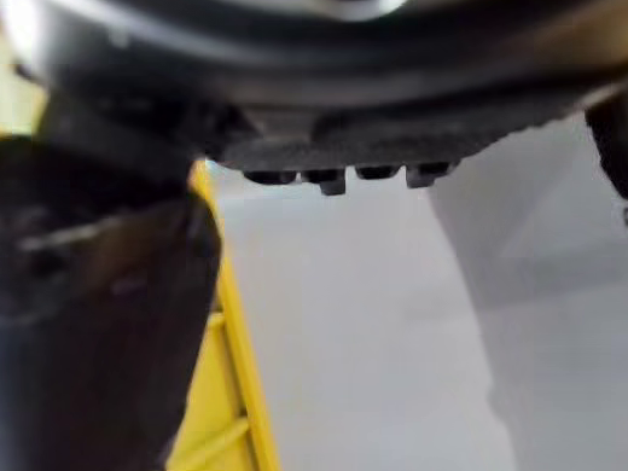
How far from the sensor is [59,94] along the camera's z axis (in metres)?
0.052

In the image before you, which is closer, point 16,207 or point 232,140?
point 16,207

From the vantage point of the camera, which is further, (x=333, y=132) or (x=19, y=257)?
(x=333, y=132)

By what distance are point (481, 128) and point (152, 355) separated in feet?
0.211

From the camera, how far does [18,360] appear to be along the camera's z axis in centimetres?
3.8

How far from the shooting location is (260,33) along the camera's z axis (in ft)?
0.158

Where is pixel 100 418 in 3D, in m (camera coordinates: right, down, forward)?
(-0.028, 0.024, 0.046)

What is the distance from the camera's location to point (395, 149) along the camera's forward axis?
0.073 metres

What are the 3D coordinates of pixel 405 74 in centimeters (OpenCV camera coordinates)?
(1.3, -2.3, 5.3)

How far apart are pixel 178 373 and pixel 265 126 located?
0.147 ft

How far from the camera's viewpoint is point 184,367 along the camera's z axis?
65 mm

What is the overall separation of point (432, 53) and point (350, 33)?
1.2 cm

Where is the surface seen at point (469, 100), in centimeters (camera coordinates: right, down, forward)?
(2.4, -2.1, 5.7)

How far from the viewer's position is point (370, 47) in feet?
0.163

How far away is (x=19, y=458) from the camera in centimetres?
4.1

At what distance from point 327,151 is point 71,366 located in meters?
0.053

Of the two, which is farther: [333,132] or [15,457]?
[333,132]

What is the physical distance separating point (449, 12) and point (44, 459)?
7.4cm

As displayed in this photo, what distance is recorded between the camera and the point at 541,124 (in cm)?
6.3

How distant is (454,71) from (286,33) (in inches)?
0.95

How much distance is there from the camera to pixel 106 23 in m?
0.047
